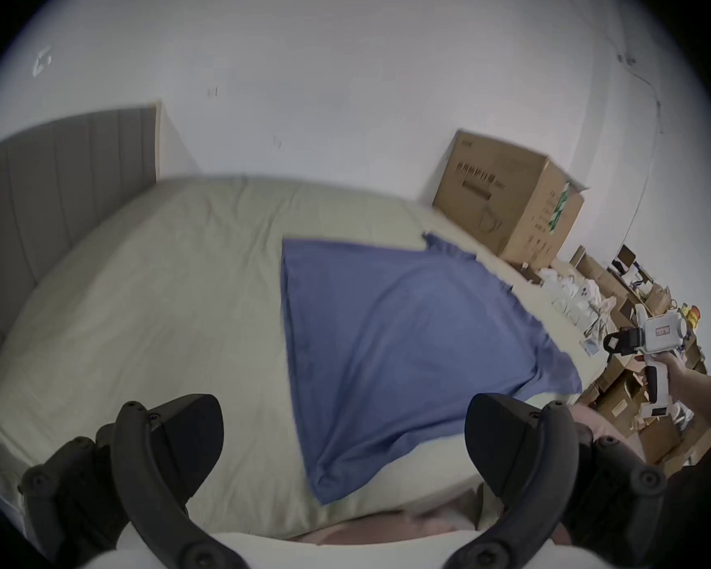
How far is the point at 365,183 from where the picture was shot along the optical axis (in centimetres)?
114.9

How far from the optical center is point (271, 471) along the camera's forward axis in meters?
0.164

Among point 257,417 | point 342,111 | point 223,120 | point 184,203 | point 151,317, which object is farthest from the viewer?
point 342,111

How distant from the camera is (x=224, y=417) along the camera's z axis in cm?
19.1

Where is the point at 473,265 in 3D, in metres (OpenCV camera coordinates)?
(0.379, -0.062, 0.682)

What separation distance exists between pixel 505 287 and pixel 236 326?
71.9 centimetres

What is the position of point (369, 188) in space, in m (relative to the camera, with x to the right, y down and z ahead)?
(0.081, -0.513, 1.177)

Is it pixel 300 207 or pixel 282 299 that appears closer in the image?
pixel 282 299

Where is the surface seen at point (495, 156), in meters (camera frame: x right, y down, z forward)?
(0.669, -0.609, 0.866)

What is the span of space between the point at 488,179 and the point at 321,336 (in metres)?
1.084

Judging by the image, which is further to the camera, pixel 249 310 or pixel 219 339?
pixel 249 310

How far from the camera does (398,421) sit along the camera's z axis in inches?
9.55

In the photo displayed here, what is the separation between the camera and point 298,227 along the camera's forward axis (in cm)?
57.5

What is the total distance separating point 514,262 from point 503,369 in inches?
31.12

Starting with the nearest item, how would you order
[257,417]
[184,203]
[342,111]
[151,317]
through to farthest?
[257,417], [151,317], [184,203], [342,111]

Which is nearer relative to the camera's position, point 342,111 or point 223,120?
point 223,120

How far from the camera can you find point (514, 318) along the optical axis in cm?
50.4

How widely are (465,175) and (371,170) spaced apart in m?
0.503

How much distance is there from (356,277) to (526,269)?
934 mm

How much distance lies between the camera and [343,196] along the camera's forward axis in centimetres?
93.3

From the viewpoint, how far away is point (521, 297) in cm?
62.8

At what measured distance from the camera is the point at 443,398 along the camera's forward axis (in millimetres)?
282

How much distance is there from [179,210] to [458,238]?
39.62 inches
